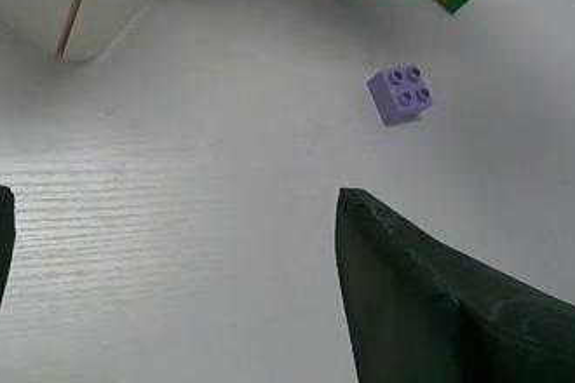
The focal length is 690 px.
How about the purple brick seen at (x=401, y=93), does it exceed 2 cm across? yes
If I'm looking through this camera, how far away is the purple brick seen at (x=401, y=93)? About 0.46 m from the camera.
